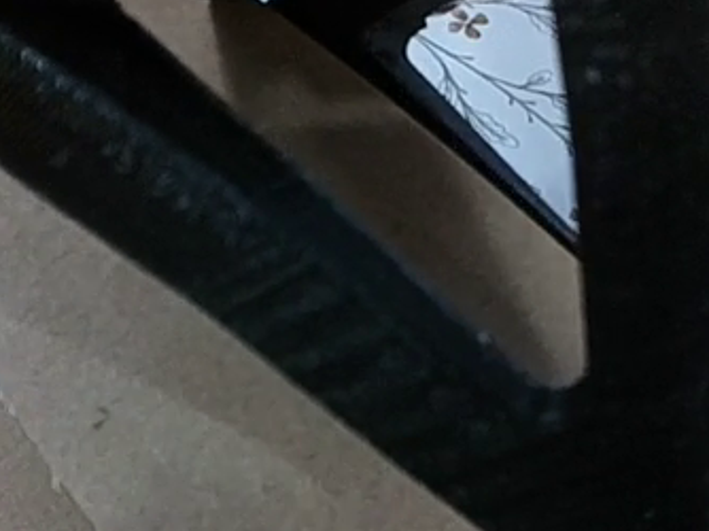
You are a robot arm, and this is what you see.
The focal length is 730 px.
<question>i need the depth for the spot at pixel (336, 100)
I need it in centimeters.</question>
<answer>9.2 centimeters.</answer>
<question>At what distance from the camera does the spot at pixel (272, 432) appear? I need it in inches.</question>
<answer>2.7 inches.</answer>
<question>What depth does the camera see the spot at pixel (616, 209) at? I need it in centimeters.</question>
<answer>3.7 centimeters.</answer>
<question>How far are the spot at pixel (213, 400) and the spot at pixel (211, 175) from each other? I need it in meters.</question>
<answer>0.031 meters.</answer>
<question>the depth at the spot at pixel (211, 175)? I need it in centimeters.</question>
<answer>4.5 centimeters.</answer>
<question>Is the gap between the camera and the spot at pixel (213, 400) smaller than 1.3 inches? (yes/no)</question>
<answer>No.</answer>
